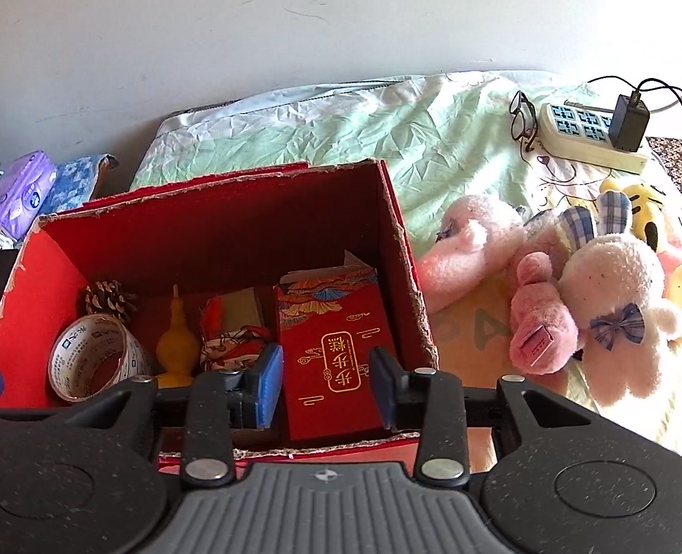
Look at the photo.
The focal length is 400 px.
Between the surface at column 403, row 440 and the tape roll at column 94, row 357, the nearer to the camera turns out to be the surface at column 403, row 440.
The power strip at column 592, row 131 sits 44.4 cm from the camera.
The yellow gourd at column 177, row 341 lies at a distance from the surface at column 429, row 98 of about 47.7 cm.
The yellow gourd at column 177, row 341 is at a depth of 30.2 cm.
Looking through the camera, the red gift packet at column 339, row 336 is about 29.2 cm away.
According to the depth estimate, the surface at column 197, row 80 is 57.8 cm from the camera.
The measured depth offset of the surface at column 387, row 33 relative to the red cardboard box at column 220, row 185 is 26.9 cm.
